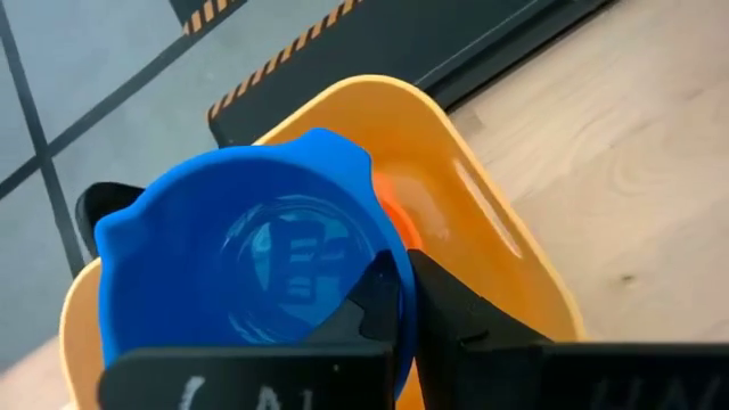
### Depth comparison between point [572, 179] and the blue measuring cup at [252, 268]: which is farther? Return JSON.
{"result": "point [572, 179]"}

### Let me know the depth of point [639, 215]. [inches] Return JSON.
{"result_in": 6.9}

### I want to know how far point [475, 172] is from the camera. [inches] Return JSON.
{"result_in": 5.1}

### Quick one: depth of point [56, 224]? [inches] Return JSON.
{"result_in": 56.1}

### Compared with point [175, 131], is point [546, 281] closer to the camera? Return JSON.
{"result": true}

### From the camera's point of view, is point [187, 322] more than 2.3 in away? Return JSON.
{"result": true}

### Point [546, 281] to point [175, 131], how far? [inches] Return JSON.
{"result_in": 56.9}

